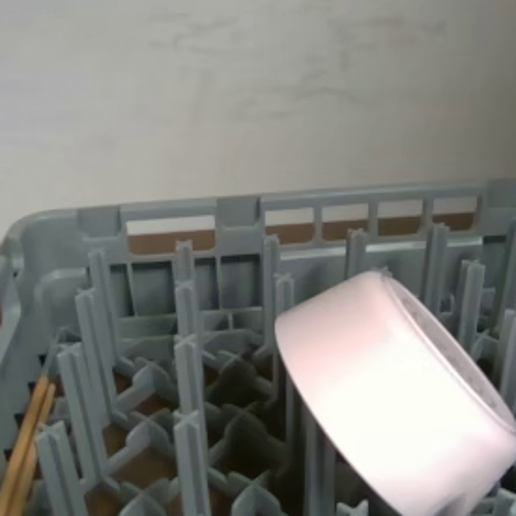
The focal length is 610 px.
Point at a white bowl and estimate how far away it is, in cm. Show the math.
Pixel: (410, 410)
Opposite edges: (313, 298), (483, 495)
Size in pixels = √((483 - 313)² + (495 - 298)²) = 260 px
Real size ≈ 10.0 cm
Distance = focal length · real size / size in pixels = 610 · 10.0 / 260 = 23.5 cm
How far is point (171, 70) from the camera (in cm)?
56.0
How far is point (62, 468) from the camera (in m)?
0.24
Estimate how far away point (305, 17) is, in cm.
54.8
